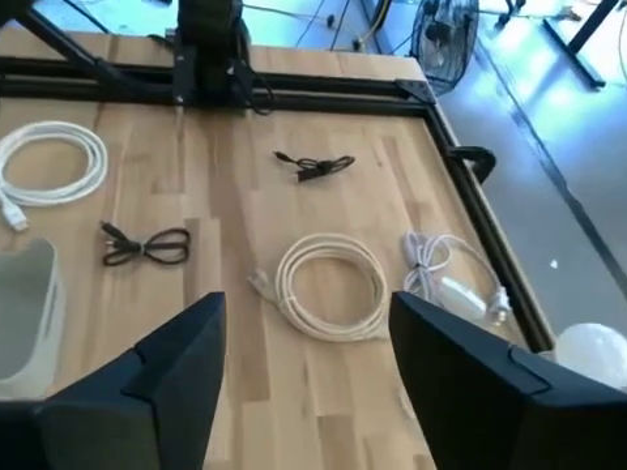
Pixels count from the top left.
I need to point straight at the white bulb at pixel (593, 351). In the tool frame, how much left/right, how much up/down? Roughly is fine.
right by 10 in, then down by 6 in
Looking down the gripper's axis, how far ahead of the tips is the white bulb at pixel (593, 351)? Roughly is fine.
8 in
